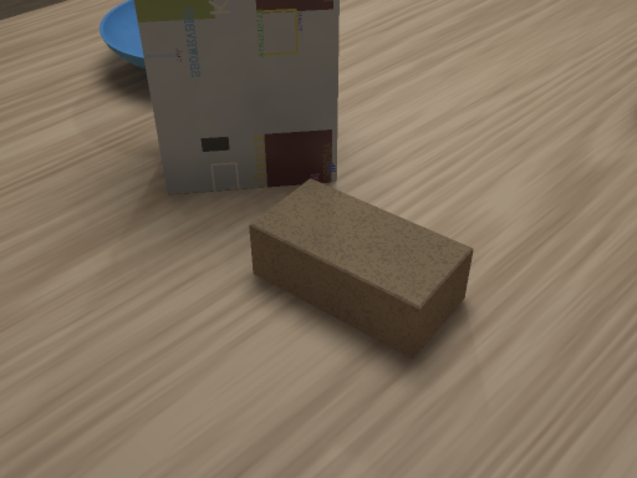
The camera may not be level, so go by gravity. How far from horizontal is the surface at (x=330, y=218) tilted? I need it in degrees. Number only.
0
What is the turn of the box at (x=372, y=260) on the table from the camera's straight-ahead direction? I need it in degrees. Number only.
53
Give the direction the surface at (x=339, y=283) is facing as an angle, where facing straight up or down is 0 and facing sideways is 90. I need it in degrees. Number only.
90
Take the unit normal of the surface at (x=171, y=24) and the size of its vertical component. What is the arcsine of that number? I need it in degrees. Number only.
0
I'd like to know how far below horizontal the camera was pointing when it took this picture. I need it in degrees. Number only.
40
